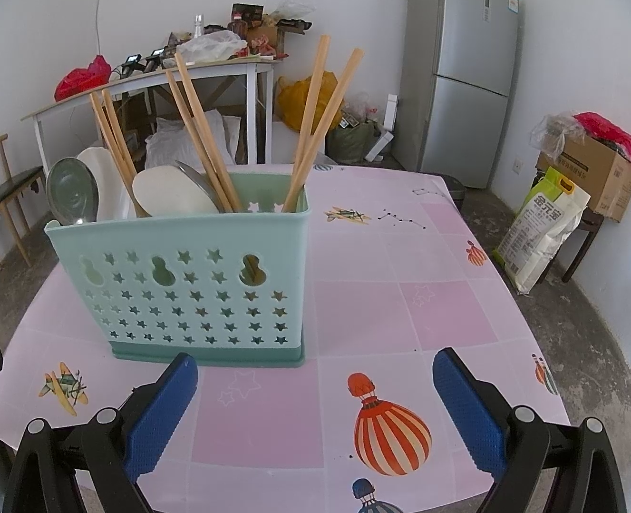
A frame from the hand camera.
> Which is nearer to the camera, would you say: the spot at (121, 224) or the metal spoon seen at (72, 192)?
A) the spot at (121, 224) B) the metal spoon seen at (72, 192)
A
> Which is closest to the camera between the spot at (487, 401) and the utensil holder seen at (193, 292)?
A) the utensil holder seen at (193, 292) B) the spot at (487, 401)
B
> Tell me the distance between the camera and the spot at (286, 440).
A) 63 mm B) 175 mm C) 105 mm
B
